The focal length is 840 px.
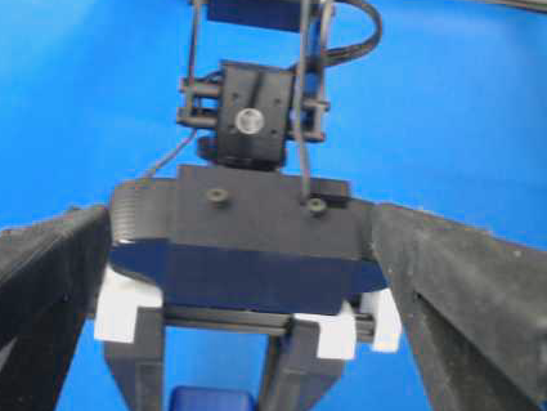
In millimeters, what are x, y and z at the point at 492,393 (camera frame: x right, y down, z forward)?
(32, 27, 123)

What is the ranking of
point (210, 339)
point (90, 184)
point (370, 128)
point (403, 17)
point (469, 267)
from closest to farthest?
point (469, 267), point (210, 339), point (90, 184), point (370, 128), point (403, 17)

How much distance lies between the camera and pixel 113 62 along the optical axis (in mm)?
629

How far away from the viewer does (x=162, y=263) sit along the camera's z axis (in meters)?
0.239

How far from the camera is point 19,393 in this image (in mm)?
122

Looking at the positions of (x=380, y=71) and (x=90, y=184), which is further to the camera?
(x=380, y=71)

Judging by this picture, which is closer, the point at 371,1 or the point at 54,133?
the point at 54,133

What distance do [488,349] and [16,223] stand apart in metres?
0.433

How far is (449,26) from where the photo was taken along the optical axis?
0.737 meters

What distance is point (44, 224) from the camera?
0.441 ft

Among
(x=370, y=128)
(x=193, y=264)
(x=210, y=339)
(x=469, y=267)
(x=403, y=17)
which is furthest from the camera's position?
(x=403, y=17)

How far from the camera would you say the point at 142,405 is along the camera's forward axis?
0.294m

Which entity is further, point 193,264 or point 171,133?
point 171,133

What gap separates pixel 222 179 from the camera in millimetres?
245

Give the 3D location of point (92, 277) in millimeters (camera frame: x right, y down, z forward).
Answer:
(-32, 13, 149)

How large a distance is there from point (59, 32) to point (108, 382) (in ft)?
1.037

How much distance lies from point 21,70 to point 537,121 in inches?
15.68

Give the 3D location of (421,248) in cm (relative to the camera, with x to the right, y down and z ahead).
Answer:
(2.3, 0.6, 12.8)

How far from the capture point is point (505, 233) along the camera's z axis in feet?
1.875

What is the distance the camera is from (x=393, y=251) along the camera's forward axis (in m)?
0.145

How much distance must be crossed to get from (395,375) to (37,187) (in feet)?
0.809

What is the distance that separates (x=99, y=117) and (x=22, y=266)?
1.583ft

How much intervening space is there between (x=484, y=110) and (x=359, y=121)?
109 millimetres
